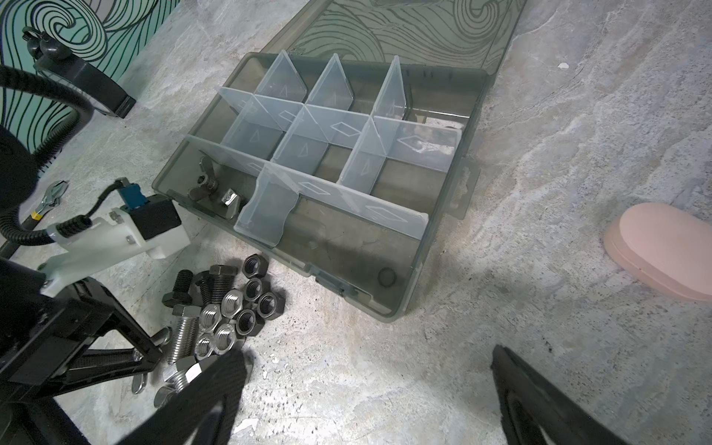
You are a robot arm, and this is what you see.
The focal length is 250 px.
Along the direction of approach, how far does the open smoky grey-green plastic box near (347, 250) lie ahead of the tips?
About 5.2 inches.

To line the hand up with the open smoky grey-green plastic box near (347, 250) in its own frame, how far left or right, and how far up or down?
Left: 0.5 inches and down: 1.6 inches.

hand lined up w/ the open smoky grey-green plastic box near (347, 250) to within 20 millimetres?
Nope.

